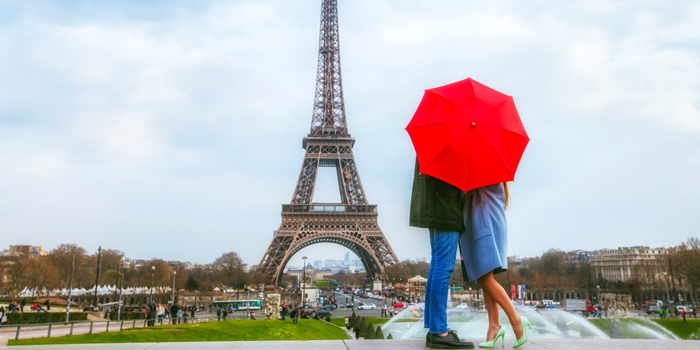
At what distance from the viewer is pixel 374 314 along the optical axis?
4356 cm

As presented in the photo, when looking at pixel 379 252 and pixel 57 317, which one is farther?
pixel 379 252

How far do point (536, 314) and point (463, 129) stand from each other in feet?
40.0

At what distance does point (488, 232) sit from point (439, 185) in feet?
2.41

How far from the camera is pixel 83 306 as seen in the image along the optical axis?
50406 millimetres

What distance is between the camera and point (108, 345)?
18.2 feet

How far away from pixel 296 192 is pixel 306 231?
4.80 m

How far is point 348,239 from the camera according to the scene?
5794cm

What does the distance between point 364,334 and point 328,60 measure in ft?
157

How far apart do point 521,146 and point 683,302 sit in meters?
85.6

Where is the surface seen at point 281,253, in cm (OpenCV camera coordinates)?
(-744, 859, 5678)

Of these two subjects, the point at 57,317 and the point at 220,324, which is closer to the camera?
the point at 220,324

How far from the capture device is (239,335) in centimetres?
1902

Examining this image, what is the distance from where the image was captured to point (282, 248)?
57406 millimetres

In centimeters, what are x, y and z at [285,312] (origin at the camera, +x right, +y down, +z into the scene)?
(-389, 835, 3159)

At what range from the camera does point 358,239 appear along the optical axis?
58.1 meters

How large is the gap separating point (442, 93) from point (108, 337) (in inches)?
524

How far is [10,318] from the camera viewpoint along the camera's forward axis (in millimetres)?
23469

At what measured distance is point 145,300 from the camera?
217ft

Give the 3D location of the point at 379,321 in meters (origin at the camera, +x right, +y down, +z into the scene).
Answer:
(1.77, 8.96, 31.81)

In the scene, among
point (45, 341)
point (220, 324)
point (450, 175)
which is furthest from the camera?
point (220, 324)

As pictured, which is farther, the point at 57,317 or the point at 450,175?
the point at 57,317

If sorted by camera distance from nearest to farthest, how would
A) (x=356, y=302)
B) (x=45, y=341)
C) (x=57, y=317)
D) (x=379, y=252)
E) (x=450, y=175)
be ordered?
(x=450, y=175) → (x=45, y=341) → (x=57, y=317) → (x=379, y=252) → (x=356, y=302)
